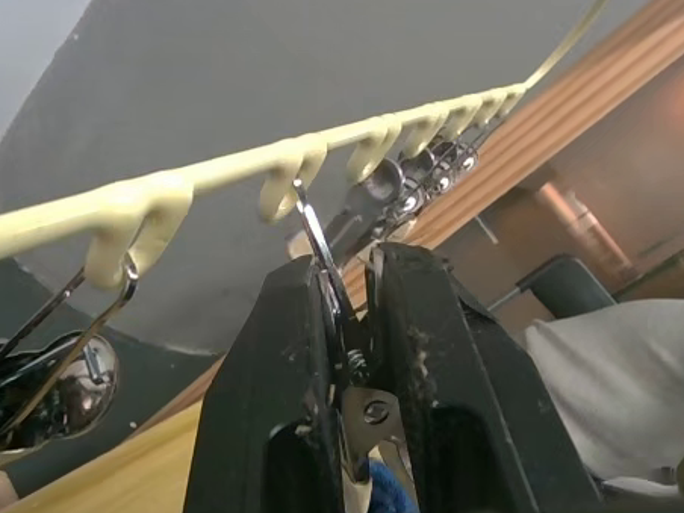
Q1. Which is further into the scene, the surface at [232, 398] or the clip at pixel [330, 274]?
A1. clip at pixel [330, 274]

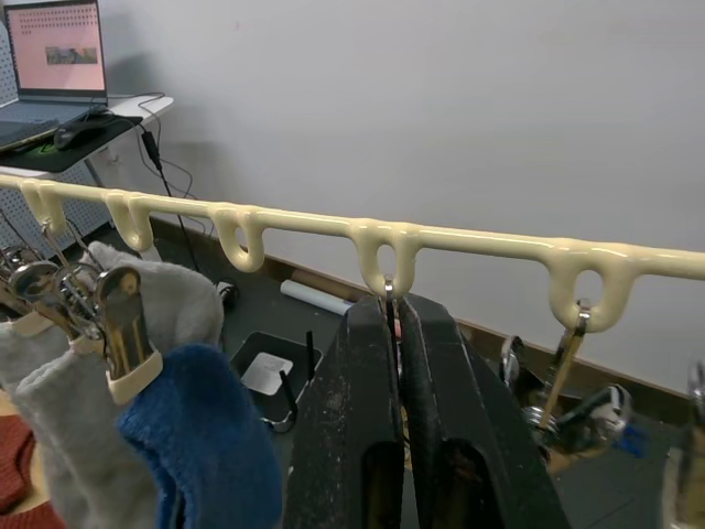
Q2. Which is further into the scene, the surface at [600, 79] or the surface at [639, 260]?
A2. surface at [600, 79]

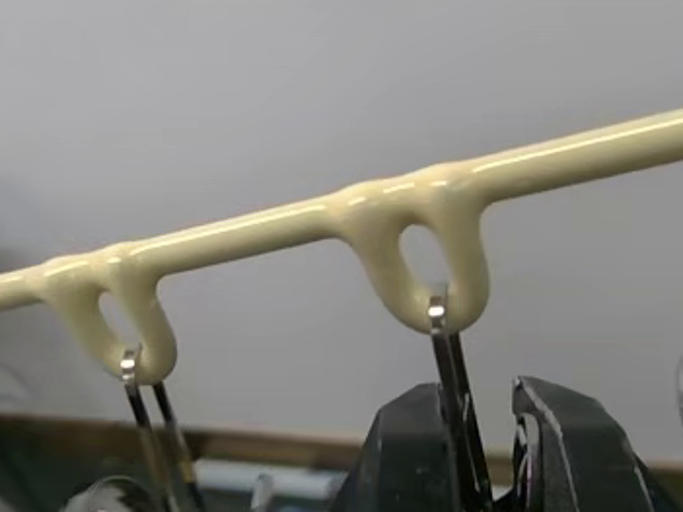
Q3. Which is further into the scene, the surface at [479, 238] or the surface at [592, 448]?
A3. surface at [479, 238]

